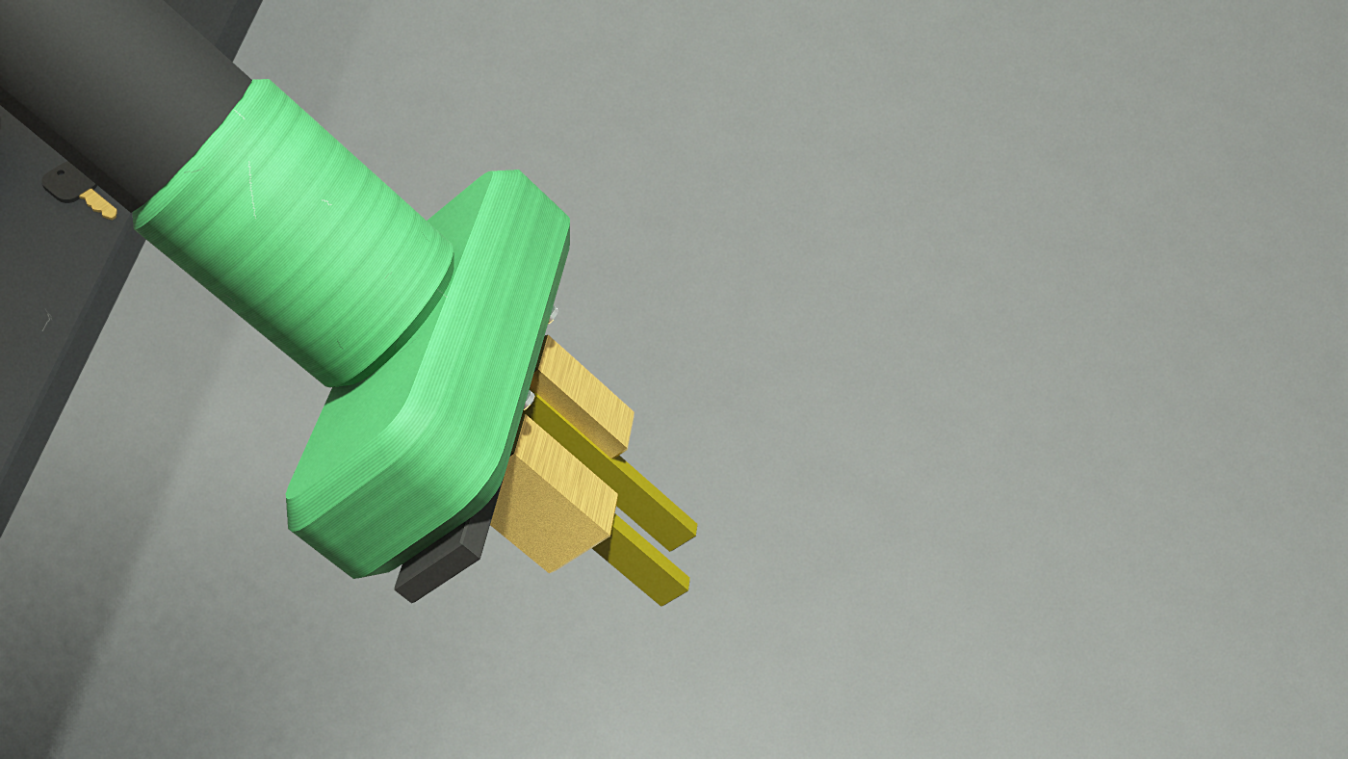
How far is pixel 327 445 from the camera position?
0.356 metres

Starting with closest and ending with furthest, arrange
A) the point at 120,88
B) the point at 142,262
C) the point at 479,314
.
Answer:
the point at 120,88, the point at 479,314, the point at 142,262

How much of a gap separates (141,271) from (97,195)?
1.135 meters

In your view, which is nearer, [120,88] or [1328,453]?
[120,88]

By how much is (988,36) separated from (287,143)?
2153mm

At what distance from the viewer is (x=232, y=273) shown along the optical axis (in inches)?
13.85

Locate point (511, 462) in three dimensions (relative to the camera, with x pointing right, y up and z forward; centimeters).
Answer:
(-3.7, -1.9, 37.5)

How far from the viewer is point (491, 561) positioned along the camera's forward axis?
177.5 centimetres

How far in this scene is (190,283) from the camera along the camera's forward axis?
6.408 feet

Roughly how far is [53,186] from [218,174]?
58.3 centimetres

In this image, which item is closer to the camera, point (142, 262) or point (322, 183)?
point (322, 183)

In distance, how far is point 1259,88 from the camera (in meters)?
2.382

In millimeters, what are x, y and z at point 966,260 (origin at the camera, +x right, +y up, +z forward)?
(379, 154, 2116)

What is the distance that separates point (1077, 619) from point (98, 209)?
1264 mm

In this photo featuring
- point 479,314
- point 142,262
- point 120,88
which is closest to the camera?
point 120,88

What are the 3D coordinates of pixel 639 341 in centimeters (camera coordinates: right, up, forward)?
(-4.1, 4.6, 197.7)

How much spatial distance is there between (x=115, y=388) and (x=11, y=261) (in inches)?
41.54

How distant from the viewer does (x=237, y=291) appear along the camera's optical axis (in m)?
0.356

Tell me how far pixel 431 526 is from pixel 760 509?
152.3 cm

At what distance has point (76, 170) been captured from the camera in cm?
87.9

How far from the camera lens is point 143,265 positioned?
1962mm

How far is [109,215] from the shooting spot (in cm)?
86.4
